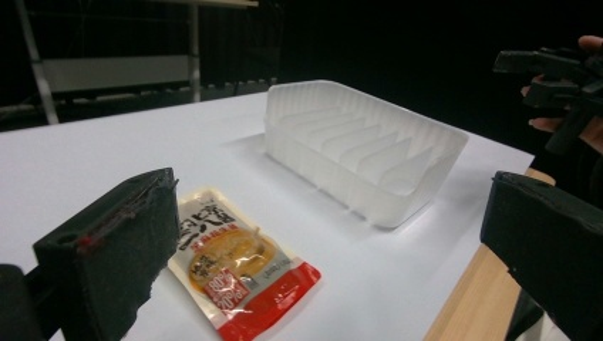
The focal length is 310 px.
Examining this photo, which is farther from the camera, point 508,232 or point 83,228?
point 508,232

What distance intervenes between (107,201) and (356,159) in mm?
298

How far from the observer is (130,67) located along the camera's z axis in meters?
1.692

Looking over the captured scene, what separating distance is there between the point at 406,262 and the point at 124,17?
82.98 inches

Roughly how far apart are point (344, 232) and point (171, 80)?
1.875 metres

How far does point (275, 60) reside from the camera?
1.881 meters

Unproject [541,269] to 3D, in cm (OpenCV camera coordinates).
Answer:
(5.6, 2.3, 7.1)

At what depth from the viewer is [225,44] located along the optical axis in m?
2.473

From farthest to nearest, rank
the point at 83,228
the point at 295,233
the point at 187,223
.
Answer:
the point at 295,233, the point at 187,223, the point at 83,228

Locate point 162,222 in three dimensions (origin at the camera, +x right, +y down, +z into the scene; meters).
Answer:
(-0.035, 0.013, 0.078)

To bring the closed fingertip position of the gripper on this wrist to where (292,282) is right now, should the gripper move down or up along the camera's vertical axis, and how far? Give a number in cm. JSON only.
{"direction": "down", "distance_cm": 8.1}

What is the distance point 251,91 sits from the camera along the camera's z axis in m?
2.628

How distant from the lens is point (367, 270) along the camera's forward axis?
11.19 inches

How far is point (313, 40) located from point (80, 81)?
122.2 centimetres

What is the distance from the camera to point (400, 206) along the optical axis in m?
0.312

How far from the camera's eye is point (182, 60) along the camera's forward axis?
185.9 centimetres

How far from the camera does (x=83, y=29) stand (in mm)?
1665

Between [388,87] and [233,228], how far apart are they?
1339 mm

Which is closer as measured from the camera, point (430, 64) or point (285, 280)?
point (285, 280)

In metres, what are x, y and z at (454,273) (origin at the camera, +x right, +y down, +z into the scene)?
(0.148, 0.099, 0.297)

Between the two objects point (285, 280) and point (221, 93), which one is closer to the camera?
point (285, 280)

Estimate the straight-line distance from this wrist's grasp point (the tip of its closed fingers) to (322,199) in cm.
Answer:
25.7

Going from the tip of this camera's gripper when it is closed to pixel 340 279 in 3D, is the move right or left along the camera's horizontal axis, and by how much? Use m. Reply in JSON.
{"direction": "right", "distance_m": 0.025}

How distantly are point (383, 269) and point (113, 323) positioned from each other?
262mm

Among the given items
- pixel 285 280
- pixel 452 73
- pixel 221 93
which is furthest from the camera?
pixel 221 93

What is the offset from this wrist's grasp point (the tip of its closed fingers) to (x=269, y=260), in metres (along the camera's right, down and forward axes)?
(-0.036, 0.067, 0.141)

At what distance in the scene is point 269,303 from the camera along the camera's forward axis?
0.226 metres
